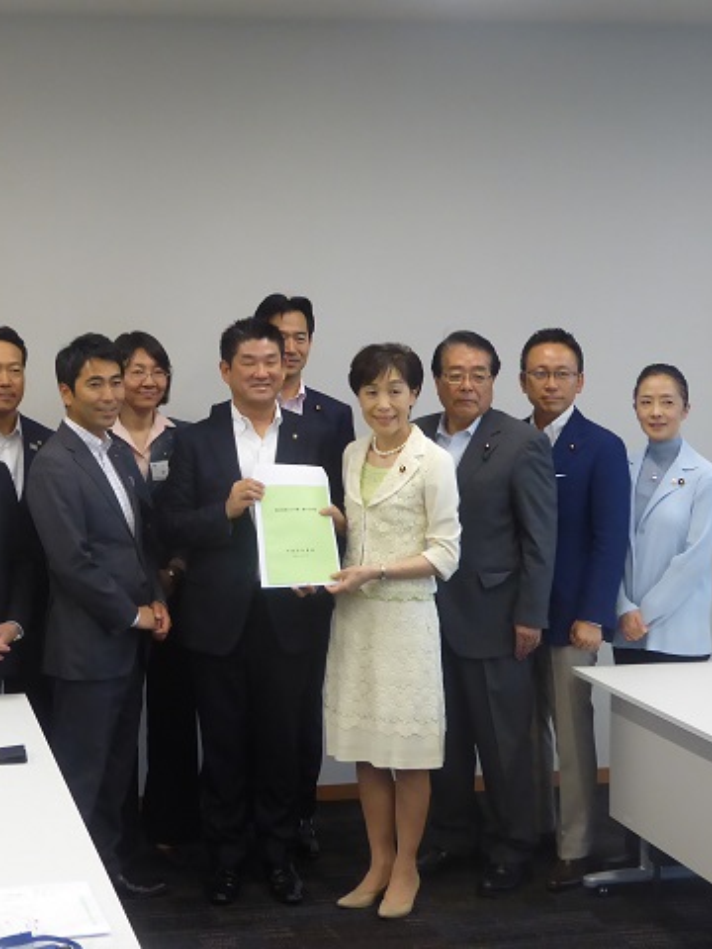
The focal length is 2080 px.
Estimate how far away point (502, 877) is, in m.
6.316
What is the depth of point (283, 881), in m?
6.284
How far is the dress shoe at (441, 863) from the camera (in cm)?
660.0
